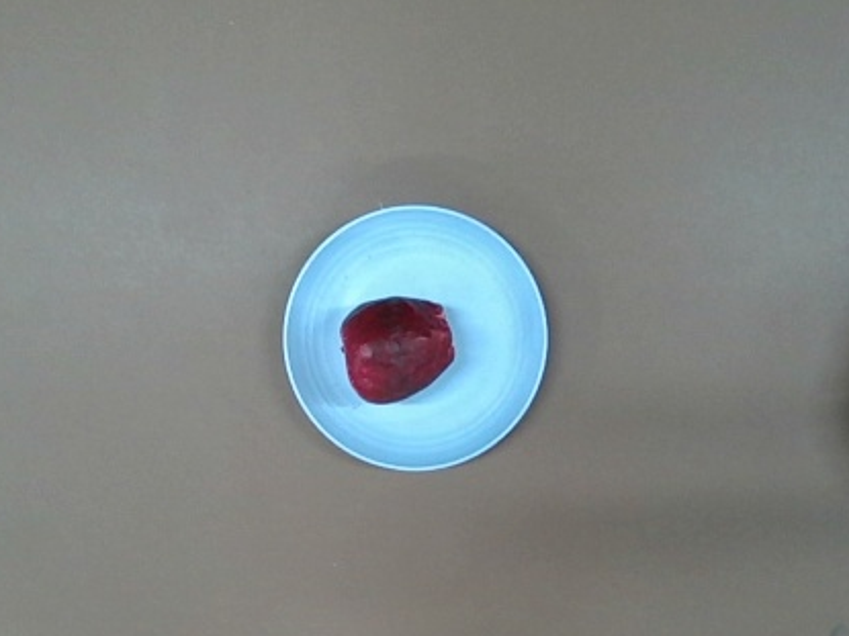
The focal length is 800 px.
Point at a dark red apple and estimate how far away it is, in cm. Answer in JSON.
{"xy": [395, 340], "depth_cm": 54.7}
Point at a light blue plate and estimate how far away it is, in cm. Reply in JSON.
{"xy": [406, 250], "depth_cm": 60.3}
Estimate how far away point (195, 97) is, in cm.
59.8
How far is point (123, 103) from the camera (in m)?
0.600
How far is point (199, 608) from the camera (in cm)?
66.1
